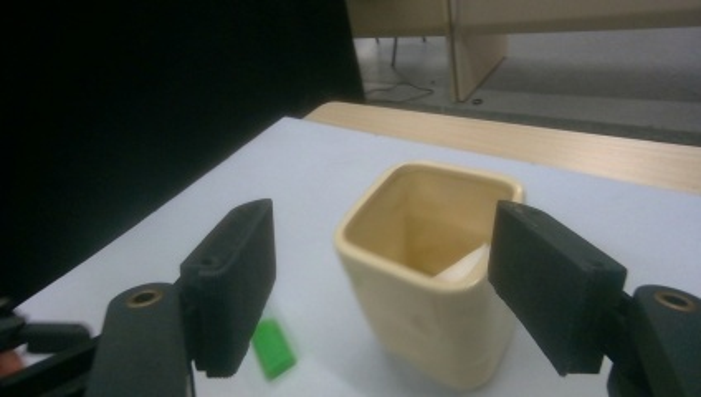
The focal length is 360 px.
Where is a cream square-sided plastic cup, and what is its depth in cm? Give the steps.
Location: (417, 224)
Edge pixels: (419, 367), (432, 162)
Apparent size = sqrt((432 - 419)**2 + (367 - 162)**2) = 205 px
True size ~ 12.7 cm
Distance from the camera = focal length * true size / apparent size = 360 * 12.7 / 205 = 22.3 cm
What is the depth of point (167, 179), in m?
1.219
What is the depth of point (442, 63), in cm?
224.5
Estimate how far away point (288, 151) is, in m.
0.510
